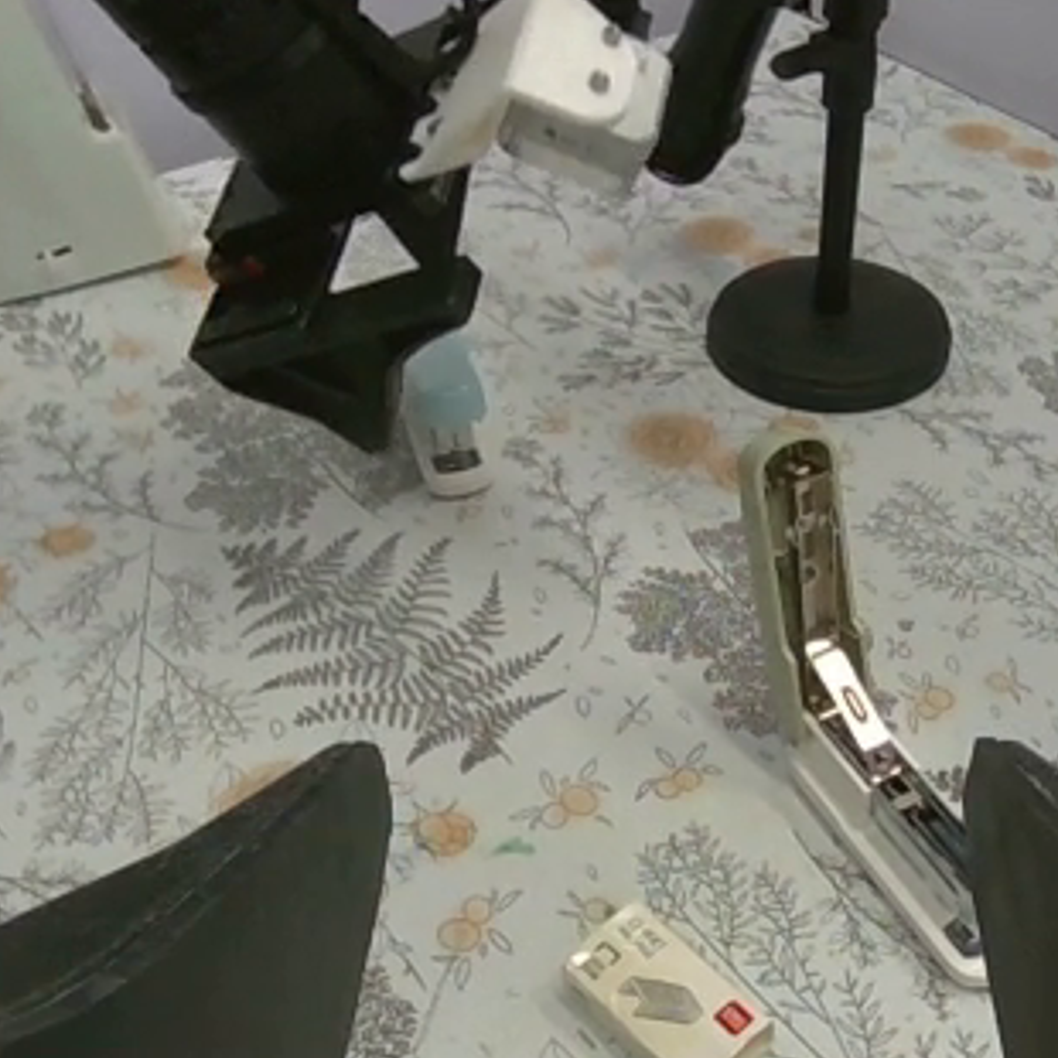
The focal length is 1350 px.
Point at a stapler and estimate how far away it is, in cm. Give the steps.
Pixel: (858, 779)
Edge pixels: (754, 445), (930, 958)
Span in pixels = √((930 − 754)² + (958 − 445)²) = 542 px
Real span ≈ 16.1 cm
Distance = focal length × real span ÷ span in pixels = 1350 × 16.1 ÷ 542 = 40.1 cm
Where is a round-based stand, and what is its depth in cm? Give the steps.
Pixel: (871, 360)
Edge pixels: (708, 336), (950, 336)
Span in pixels = 950 − 708 = 242 px
Real span ≈ 11.1 cm
Distance = focal length × real span ÷ span in pixels = 1350 × 11.1 ÷ 242 = 61.9 cm
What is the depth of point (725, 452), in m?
0.576
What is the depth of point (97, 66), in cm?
74.3
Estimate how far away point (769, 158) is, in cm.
77.9
